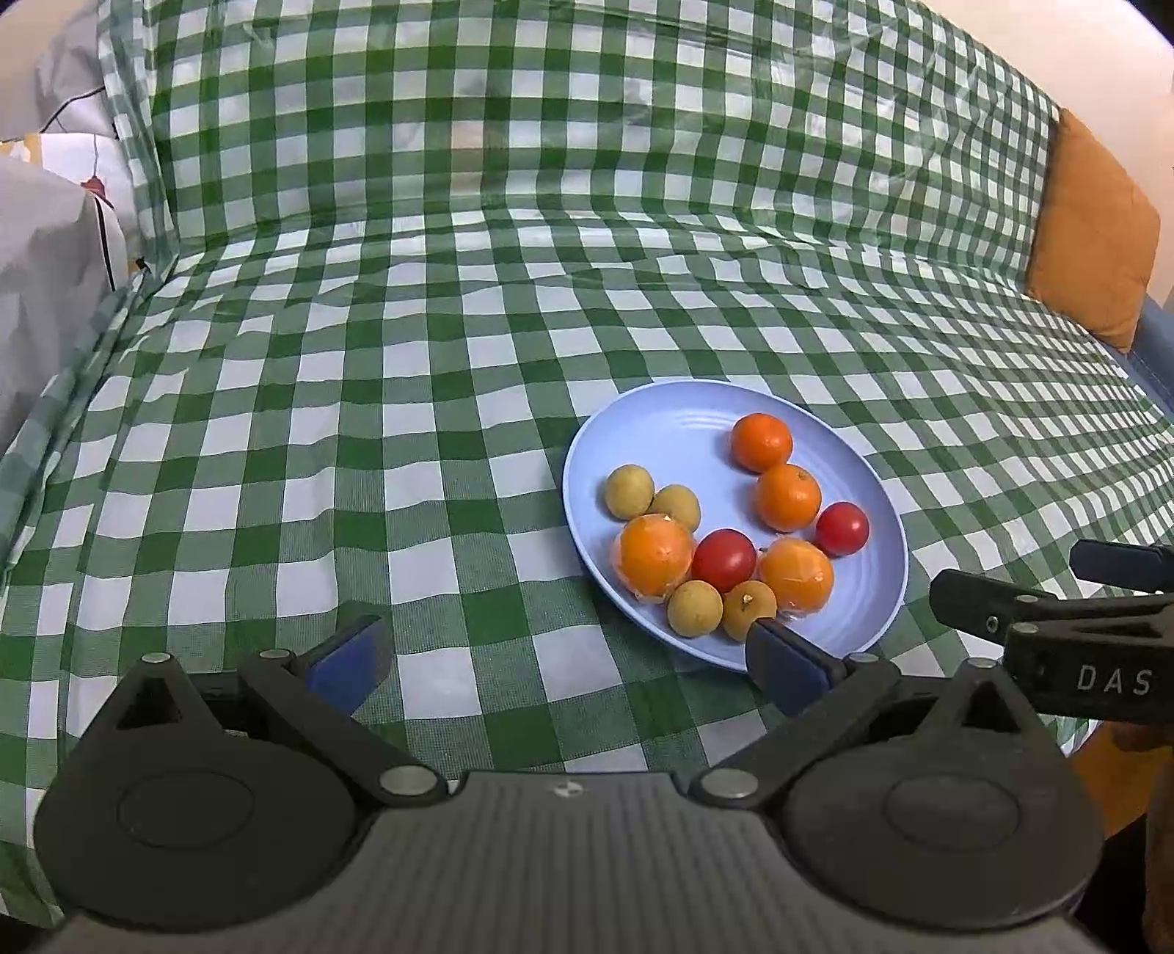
teleop here, will the small tan round fruit seen at (695,604) fit between the pads at 1.3 cm open? (yes/no)
Answer:
no
Which object has the greater depth, the light blue plate or the yellow-green fruit seen at (629,488)?
Answer:
the light blue plate
Figure out whether the small tan round fruit seen at (695,604) or the green checked cloth is nearer the camera.
Answer:
the small tan round fruit
